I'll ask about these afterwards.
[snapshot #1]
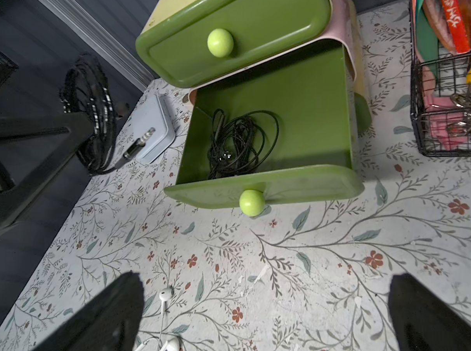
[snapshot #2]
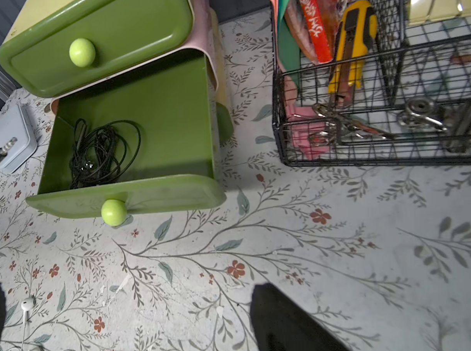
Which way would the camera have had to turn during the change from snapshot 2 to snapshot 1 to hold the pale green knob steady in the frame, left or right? Right
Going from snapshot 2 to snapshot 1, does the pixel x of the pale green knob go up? Yes
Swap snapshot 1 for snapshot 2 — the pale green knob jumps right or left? Left
